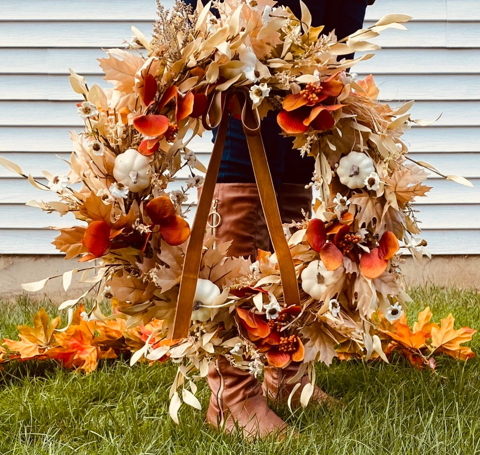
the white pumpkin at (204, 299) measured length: 7 cm
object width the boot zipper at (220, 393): 1 cm
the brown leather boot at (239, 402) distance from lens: 156 cm
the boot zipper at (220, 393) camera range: 152 cm
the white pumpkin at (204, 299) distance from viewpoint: 144 cm
